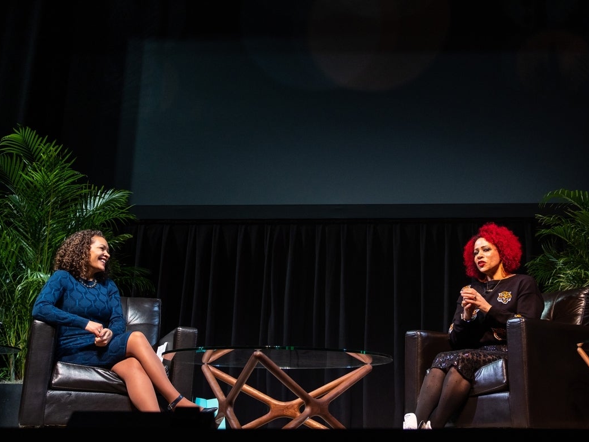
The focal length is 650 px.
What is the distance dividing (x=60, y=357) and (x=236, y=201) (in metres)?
2.45

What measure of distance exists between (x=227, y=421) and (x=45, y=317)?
1102mm

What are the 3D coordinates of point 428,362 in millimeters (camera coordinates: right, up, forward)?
(694, -736, 3348)

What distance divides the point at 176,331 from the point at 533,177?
3.14m

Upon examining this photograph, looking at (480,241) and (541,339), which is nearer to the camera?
(541,339)

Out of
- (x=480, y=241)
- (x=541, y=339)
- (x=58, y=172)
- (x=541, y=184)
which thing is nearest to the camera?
(x=541, y=339)

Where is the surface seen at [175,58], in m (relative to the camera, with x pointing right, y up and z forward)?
(-1.06, 1.44, 5.77)

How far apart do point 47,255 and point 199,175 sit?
1.66 meters

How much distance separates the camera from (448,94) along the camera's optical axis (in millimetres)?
5369

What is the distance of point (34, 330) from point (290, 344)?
255cm

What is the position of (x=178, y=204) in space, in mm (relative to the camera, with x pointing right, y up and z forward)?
(-955, 138, 5372)

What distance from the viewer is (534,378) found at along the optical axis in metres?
2.73

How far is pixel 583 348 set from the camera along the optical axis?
2834mm

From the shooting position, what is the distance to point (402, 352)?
5073 millimetres

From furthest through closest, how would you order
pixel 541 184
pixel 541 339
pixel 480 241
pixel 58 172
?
pixel 541 184 > pixel 58 172 > pixel 480 241 > pixel 541 339

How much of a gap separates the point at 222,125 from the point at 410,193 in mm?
1692

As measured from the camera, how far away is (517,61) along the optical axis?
212 inches

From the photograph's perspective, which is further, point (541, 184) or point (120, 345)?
point (541, 184)

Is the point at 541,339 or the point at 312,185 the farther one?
the point at 312,185

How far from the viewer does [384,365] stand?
506 centimetres

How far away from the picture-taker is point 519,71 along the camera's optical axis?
17.6 ft

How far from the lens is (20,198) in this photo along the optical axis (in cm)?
413

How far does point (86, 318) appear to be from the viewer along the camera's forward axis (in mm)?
3349
